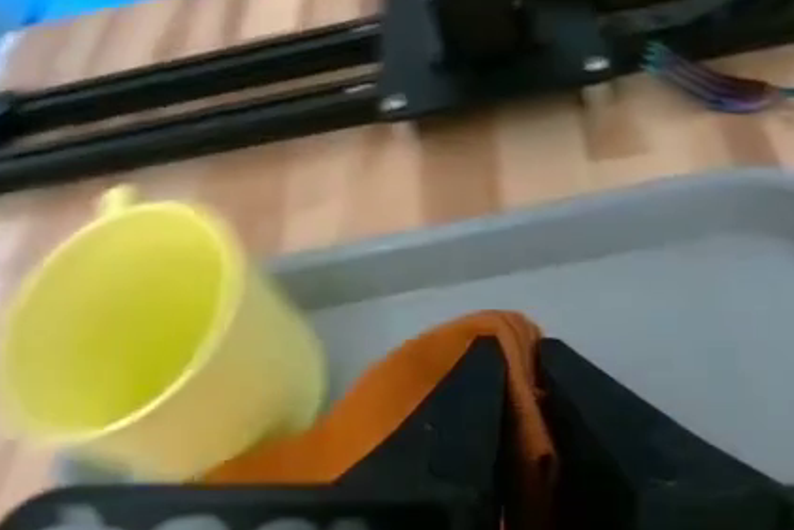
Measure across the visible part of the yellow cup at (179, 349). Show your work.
Physical span ≈ 11.5 cm
Edge pixels: (22, 288), (319, 404)
Span in pixels = √((319 - 22)² + (404 - 288)²) = 319 px
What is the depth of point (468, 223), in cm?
28.1
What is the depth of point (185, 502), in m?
0.035
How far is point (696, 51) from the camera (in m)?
0.337
